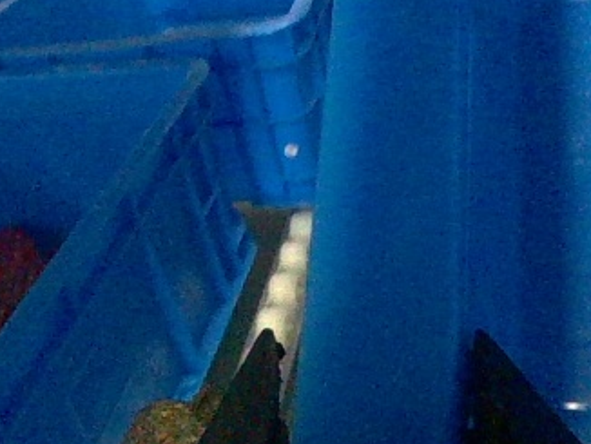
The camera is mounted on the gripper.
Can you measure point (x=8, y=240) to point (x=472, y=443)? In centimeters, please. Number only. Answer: 59.3
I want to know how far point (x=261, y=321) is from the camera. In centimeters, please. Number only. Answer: 53.2
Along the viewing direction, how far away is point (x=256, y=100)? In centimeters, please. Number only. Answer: 55.0
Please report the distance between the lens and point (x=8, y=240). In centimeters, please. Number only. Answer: 61.1
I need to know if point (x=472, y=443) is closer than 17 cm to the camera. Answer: Yes.
